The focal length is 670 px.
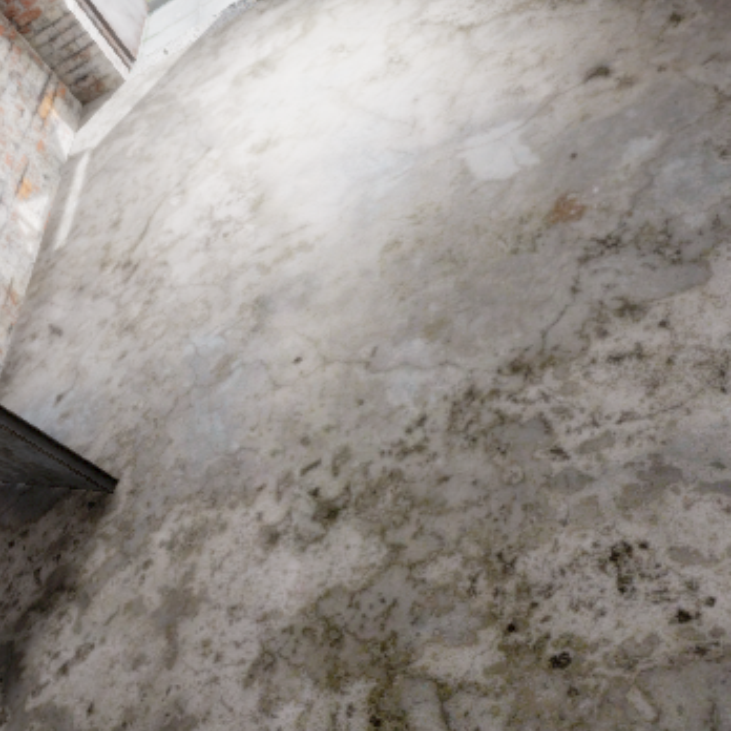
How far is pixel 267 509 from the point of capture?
262 centimetres

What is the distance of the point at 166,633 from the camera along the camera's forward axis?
2.49 m

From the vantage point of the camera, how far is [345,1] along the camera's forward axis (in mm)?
4759

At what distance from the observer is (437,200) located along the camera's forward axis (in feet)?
10.5

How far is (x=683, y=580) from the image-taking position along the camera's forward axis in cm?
195

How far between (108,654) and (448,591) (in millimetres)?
1370

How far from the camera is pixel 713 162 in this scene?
8.77 ft

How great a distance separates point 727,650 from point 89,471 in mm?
2404

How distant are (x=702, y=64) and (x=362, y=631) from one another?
2.68 metres

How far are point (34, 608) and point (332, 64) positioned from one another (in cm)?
360

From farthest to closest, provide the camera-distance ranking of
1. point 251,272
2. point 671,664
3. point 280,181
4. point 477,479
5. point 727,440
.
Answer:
1. point 280,181
2. point 251,272
3. point 477,479
4. point 727,440
5. point 671,664

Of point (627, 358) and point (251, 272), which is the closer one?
point (627, 358)

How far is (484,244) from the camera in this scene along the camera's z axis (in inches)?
115

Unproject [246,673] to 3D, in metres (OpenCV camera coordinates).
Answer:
(-0.42, 1.04, 2.29)

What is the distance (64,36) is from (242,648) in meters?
5.33

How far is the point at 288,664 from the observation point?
225cm

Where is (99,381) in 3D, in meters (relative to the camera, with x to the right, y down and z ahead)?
(-1.46, 0.08, 3.52)

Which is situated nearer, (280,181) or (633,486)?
(633,486)

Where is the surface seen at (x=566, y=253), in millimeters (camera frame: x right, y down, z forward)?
(767, -446, 2719)

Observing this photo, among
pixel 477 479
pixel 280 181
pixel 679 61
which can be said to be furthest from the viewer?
pixel 280 181

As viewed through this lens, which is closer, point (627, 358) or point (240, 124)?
point (627, 358)

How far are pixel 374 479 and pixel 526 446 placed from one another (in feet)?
1.80

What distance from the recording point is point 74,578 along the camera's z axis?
282 cm
